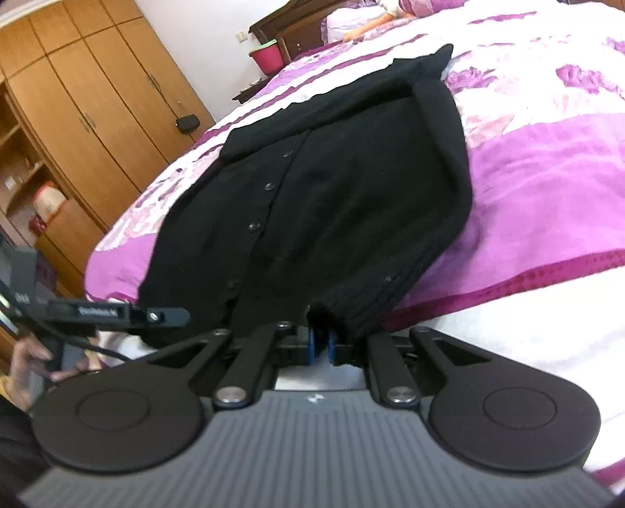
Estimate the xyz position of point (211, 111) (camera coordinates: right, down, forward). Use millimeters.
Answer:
(-1096, -1347, 2669)

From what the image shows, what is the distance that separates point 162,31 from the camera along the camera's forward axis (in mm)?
2024

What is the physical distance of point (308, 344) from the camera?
95mm

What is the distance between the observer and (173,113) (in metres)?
2.261

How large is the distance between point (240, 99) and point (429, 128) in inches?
88.29

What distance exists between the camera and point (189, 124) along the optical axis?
2378 mm

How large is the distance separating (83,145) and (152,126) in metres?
0.684

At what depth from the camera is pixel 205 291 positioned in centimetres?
24.6

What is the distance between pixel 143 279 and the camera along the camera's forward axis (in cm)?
32.8

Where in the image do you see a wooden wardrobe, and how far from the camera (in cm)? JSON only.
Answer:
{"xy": [90, 97], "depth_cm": 152.5}

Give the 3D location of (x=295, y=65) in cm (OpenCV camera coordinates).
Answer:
(-13.4, -109.3, 156.6)

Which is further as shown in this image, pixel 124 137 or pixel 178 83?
pixel 178 83

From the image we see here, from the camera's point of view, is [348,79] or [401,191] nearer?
[401,191]

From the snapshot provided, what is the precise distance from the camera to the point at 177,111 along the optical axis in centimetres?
230.7

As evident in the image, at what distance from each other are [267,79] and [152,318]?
213.5cm

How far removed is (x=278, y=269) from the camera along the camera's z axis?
21.1cm

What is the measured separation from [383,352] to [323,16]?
7.641 feet

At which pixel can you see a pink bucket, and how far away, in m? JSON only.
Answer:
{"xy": [268, 56], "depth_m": 1.921}

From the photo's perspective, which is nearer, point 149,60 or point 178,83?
point 149,60
